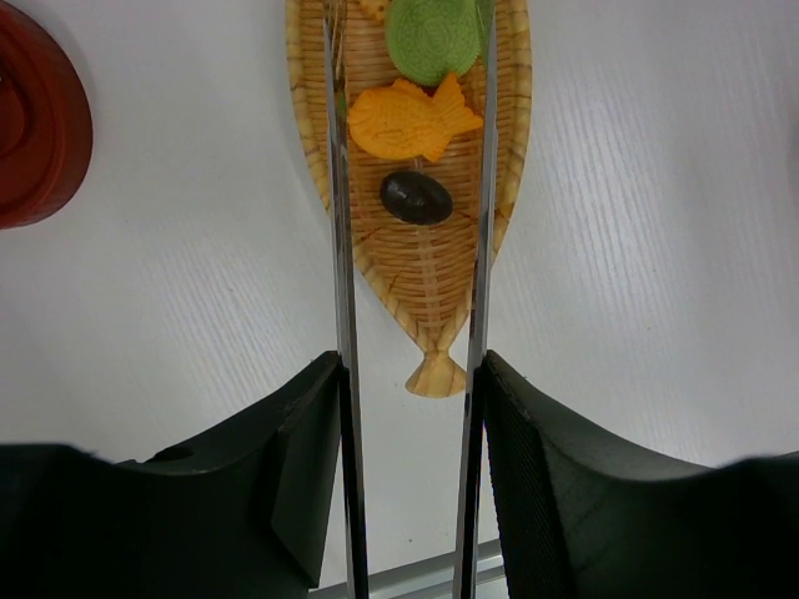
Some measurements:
1. Point to the tray, then give the depth in centimeters. Answer NOT_FOUND if you can't see it.
(431, 293), 24.3 cm
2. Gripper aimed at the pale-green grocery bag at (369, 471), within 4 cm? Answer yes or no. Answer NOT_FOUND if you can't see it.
NOT_FOUND
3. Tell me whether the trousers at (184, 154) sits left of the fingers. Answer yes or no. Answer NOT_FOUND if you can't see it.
NOT_FOUND
